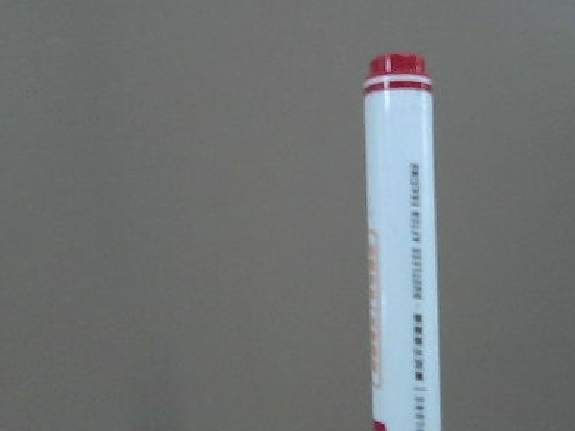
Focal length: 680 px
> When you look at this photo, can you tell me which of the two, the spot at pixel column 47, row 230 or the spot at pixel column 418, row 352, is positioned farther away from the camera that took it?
the spot at pixel column 47, row 230
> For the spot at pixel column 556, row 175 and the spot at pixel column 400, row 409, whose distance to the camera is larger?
the spot at pixel column 556, row 175
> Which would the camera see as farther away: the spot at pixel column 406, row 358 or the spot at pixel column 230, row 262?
the spot at pixel column 230, row 262
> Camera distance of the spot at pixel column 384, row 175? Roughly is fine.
14 cm
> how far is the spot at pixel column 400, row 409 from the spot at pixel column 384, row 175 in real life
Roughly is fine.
5 cm
